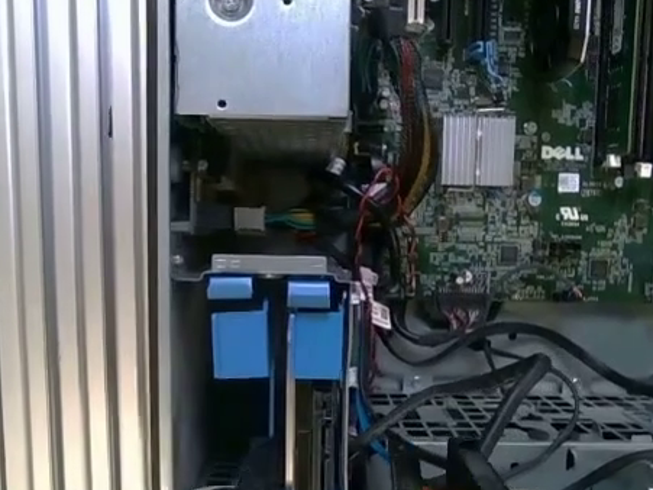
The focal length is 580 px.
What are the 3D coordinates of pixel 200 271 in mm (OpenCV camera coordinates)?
(-50, 11, 226)

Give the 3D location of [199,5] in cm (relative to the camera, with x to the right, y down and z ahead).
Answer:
(-4.5, -8.5, 20.8)

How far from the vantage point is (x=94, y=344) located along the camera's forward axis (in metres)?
0.375

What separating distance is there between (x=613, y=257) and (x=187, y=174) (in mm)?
273

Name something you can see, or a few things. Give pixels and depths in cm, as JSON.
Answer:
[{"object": "drive cage", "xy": [594, 426], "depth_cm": 30.4}, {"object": "disk", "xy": [319, 350], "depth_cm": 22.1}]

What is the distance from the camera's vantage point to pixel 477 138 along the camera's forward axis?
0.351 m

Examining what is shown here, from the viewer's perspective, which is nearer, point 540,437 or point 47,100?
point 540,437

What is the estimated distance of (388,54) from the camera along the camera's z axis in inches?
11.50

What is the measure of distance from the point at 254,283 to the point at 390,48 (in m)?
0.143

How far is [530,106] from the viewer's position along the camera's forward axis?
357mm

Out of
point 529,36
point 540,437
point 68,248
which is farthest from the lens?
point 68,248

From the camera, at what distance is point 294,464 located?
0.230 metres

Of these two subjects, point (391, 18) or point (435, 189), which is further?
point (435, 189)

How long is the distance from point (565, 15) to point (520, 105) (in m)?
0.069

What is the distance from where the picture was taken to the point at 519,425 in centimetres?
30.5

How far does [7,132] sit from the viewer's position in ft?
1.205

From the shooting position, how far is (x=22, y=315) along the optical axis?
371 mm

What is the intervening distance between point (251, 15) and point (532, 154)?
0.706 feet
